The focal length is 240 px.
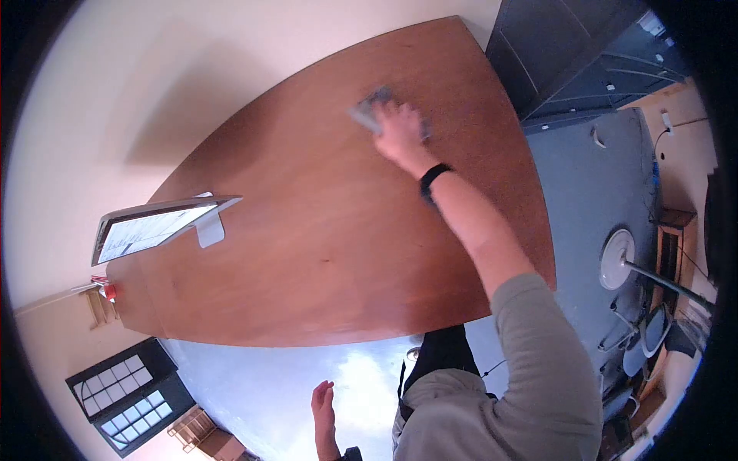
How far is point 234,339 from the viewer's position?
0.922 meters

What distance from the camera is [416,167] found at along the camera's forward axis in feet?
1.433

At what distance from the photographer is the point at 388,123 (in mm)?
463

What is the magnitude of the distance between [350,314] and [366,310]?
5.2 centimetres

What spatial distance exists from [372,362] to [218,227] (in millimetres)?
1334

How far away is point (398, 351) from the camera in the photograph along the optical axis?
1.421m

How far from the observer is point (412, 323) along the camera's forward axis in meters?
0.567

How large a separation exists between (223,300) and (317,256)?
555mm

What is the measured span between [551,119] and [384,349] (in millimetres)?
1772

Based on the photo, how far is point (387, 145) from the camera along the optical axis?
1.514 feet

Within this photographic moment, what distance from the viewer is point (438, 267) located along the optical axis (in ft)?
1.755

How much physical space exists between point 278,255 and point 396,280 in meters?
0.349

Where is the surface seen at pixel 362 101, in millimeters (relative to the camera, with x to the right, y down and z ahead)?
(-2, -292, 487)

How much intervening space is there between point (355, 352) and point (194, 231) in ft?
4.038

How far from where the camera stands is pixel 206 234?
2.407 feet

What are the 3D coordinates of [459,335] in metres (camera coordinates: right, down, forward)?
(0.332, 0.368, 0.708)

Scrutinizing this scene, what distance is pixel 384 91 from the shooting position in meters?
0.481

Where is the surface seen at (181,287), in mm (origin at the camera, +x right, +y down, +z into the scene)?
(-977, 315, 960)
